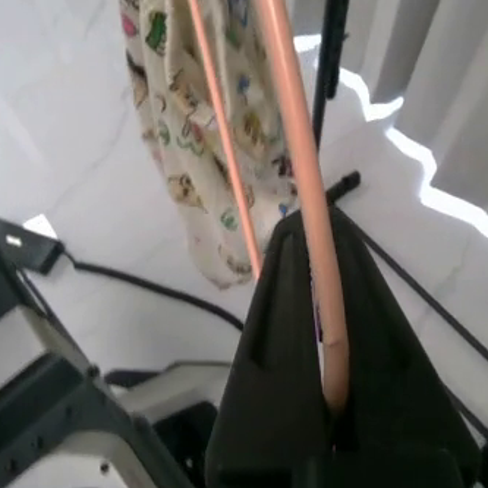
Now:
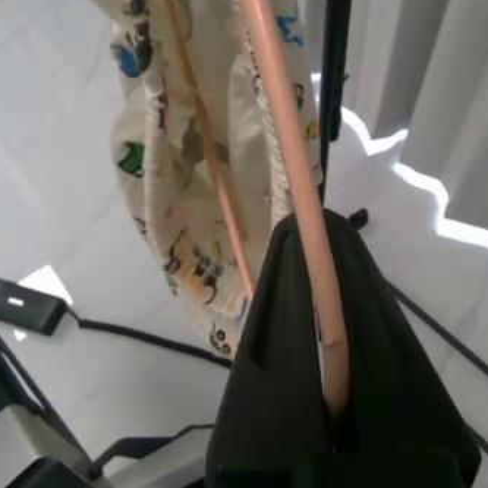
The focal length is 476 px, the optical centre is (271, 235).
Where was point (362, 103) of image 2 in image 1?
[365, 70]
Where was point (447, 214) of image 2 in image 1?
[433, 183]
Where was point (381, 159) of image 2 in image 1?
[378, 125]
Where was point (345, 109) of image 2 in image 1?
[345, 69]
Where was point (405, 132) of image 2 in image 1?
[401, 100]
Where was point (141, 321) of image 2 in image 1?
[134, 266]
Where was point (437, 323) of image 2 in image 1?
[418, 284]
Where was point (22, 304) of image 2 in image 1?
[20, 243]
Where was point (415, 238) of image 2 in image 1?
[402, 204]
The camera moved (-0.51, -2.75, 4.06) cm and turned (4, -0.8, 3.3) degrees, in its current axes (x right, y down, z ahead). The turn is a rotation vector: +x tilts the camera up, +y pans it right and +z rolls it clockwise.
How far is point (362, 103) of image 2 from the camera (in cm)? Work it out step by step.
Same point in image 1: (365, 70)
Lens distortion: small
Without the rotation = (365, 70) rotated by (-4, 0.8, -3.3) degrees = (361, 101)
Shift in y = 101 − 103 = -2 px, too small to triangulate
Depth ≈ 146.2 cm
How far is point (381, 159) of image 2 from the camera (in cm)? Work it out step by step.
Same point in image 1: (378, 125)
Lens distortion: small
Without the rotation = (378, 125) rotated by (-4, 0.8, -3.3) degrees = (378, 153)
Shift in y = 153 − 159 = -6 px, too small to triangulate
Depth ≈ 143.3 cm
